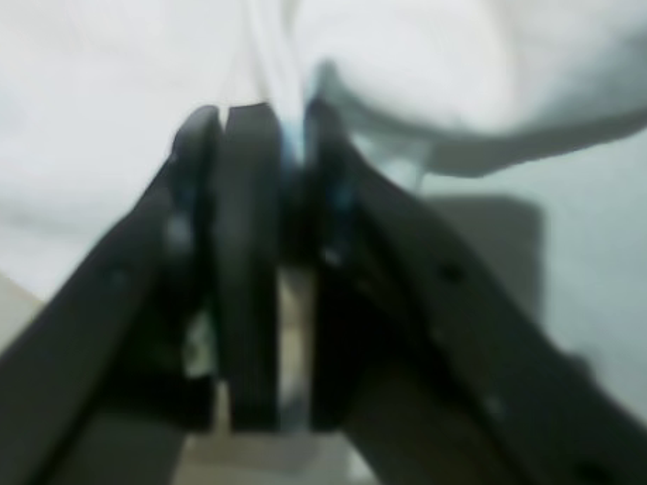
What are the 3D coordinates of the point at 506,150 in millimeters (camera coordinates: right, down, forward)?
(38, -19, 158)

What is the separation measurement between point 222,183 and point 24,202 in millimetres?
86

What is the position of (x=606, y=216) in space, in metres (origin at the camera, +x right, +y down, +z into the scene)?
(0.058, -0.006, 0.157)

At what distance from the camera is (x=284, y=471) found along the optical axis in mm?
182

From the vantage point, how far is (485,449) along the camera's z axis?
0.066 metres

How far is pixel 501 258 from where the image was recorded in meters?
0.162

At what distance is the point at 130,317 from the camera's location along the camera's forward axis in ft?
0.259

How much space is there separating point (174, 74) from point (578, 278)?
0.315 feet

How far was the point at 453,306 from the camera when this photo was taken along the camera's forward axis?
79 mm

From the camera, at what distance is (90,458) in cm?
6.9

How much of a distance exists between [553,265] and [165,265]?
0.318 ft

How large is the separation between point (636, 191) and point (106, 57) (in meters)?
0.116

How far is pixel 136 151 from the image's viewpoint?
0.549 feet

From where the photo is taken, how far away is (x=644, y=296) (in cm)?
15.7

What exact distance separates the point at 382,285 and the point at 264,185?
0.077ft

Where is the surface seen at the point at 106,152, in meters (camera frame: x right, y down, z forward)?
(-0.047, -0.020, 0.168)

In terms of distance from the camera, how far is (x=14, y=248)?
0.585 feet
